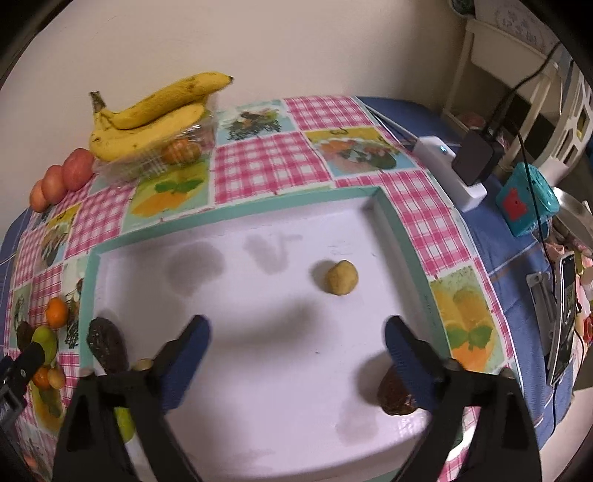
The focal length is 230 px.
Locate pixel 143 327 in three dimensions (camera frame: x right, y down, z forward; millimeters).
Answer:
(-131, 63, 157)

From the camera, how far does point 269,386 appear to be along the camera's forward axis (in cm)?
14.1

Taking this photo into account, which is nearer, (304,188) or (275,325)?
(275,325)

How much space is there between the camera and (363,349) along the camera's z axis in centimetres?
15.2

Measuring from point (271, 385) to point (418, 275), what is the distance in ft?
0.445

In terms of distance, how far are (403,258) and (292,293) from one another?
94 millimetres

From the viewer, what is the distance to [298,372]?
0.479 feet

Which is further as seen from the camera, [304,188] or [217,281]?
[304,188]

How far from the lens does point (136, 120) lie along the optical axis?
0.675 ft

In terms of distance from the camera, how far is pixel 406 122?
1.037 ft

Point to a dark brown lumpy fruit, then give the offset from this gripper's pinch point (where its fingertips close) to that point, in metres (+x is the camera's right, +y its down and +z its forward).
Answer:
[394,395], offset (0.062, 0.053, -0.014)

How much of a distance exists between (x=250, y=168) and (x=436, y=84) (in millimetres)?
483

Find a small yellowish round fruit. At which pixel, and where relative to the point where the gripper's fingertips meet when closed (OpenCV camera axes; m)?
(341, 277), offset (0.031, -0.020, 0.028)

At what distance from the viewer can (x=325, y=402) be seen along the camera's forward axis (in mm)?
135

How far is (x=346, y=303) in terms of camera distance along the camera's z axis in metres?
0.169

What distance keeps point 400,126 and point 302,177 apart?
23.0 centimetres

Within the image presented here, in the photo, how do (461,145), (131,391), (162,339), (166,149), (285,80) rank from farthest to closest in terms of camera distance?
(285,80), (166,149), (461,145), (162,339), (131,391)

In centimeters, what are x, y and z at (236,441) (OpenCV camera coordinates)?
(-4.3, 13.6, 12.0)

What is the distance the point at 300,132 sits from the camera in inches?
11.26
